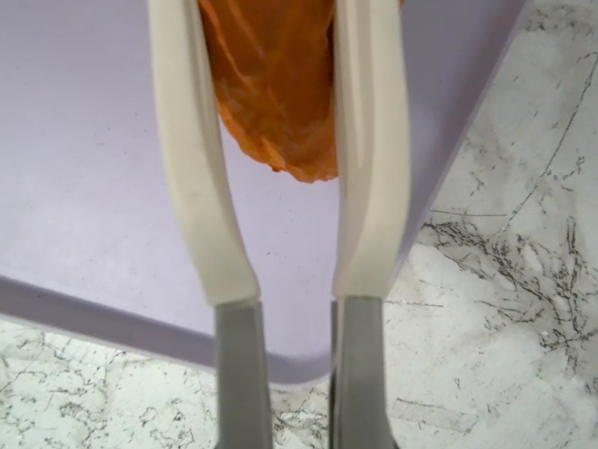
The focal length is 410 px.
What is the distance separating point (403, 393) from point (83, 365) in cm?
16.3

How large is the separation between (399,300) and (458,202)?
5.4cm

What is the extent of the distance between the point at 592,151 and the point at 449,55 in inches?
3.71

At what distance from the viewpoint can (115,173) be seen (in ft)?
0.530

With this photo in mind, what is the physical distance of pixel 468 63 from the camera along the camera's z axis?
16.9cm

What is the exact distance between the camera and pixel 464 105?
0.566ft

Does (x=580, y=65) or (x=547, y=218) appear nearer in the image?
(x=580, y=65)

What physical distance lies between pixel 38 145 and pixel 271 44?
11.9 cm

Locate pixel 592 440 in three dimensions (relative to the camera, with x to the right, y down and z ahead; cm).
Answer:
(19.5, 13.3, 26.5)

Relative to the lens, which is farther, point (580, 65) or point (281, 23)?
point (580, 65)

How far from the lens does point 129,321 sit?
18.1 cm

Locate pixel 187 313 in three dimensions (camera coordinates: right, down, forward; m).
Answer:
(-0.050, 0.037, 0.186)

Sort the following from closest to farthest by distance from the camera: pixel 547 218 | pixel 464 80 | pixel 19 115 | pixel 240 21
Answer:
pixel 240 21 → pixel 19 115 → pixel 464 80 → pixel 547 218

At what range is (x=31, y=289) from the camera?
171mm

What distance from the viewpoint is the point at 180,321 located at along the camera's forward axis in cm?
18.7

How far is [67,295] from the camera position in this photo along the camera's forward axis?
0.174m

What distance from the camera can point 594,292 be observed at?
8.90 inches

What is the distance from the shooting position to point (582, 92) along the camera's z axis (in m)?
0.186

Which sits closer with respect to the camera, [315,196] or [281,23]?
[281,23]

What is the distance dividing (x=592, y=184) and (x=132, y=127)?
0.722 feet

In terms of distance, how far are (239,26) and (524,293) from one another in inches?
8.15

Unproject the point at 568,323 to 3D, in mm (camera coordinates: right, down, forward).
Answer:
(155, 53, 230)

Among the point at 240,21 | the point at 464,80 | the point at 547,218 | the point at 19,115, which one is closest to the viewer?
the point at 240,21
